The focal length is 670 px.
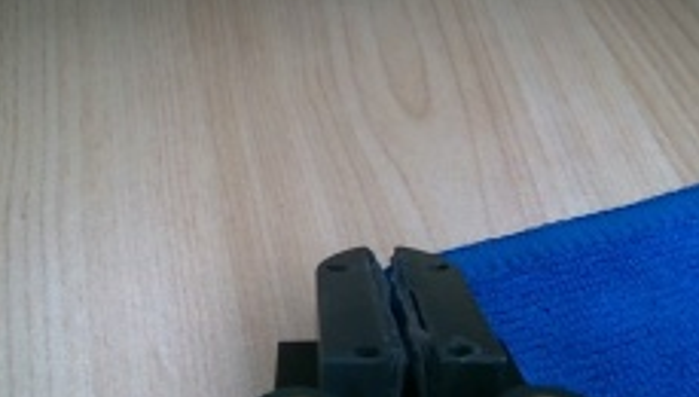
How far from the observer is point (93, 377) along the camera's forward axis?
0.344 ft

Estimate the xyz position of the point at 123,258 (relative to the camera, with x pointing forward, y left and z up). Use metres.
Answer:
(0.117, 0.041, -0.011)

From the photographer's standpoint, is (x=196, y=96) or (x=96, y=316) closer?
(x=96, y=316)

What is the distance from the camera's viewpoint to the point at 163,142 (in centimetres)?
13.2

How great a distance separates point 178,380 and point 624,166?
97 millimetres

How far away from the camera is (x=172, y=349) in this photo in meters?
0.109

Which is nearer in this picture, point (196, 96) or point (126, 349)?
point (126, 349)

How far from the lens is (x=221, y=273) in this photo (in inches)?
4.61

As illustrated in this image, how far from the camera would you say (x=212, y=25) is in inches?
5.89

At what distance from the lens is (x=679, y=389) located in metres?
0.094

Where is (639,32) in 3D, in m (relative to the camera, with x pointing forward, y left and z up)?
(0.160, -0.067, 0.038)

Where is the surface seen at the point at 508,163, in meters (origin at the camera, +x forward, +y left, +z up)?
(0.136, -0.032, 0.007)

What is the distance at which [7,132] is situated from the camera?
0.130m

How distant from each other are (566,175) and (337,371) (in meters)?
0.081

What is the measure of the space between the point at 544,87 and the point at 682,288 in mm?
59

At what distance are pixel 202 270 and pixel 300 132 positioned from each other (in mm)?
36

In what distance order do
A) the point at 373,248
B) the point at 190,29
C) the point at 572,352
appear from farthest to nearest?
1. the point at 190,29
2. the point at 373,248
3. the point at 572,352

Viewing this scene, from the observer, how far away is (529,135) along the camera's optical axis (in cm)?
14.0

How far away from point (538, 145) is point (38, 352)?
103mm

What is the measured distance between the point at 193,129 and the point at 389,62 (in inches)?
1.77

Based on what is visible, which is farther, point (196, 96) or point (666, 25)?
point (666, 25)

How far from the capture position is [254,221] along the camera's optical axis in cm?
12.3

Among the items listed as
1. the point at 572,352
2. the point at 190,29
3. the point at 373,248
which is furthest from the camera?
the point at 190,29
